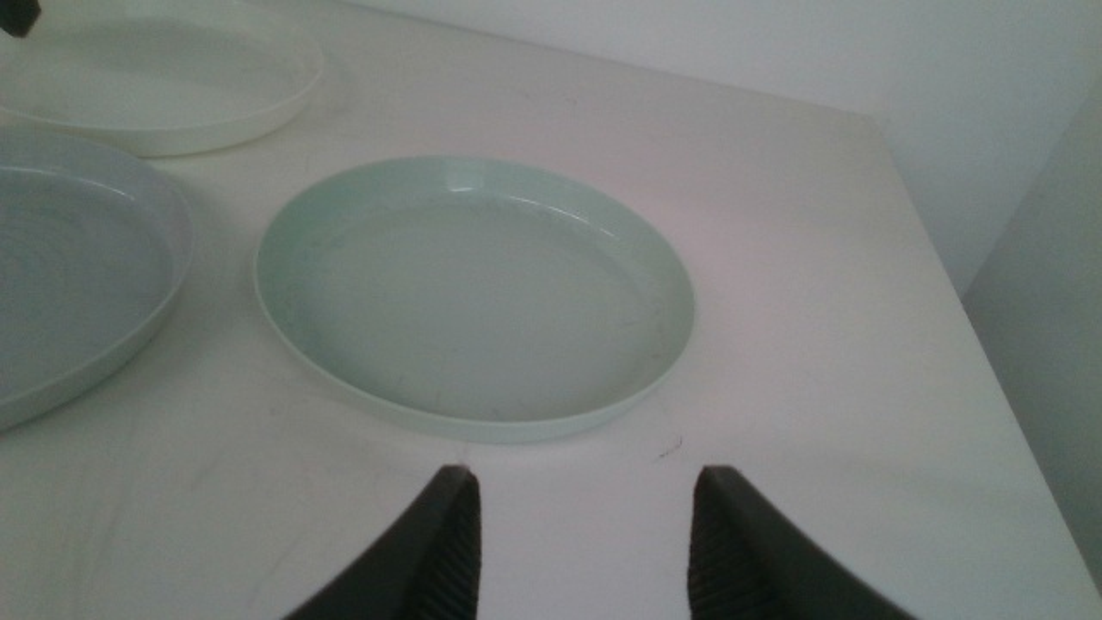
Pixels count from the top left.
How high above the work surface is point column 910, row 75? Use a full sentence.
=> Measured up from the work surface, point column 910, row 75 is at 3.7 cm.
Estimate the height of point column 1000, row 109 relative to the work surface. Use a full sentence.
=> Measured up from the work surface, point column 1000, row 109 is at 2.8 cm.
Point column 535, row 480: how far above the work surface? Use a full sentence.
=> Point column 535, row 480 is 0.0 cm above the work surface.
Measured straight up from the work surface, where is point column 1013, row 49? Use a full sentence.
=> Measured up from the work surface, point column 1013, row 49 is at 7.2 cm.
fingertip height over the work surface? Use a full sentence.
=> The fingertips are 12.6 cm off the work surface.
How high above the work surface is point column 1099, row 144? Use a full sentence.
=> Measured up from the work surface, point column 1099, row 144 is at 3.6 cm.
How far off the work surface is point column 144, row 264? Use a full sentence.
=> Relative to the work surface, the height of point column 144, row 264 is 0.0 cm.
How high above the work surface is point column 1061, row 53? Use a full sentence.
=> Measured up from the work surface, point column 1061, row 53 is at 7.7 cm.
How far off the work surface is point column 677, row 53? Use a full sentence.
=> Relative to the work surface, the height of point column 677, row 53 is 1.5 cm.
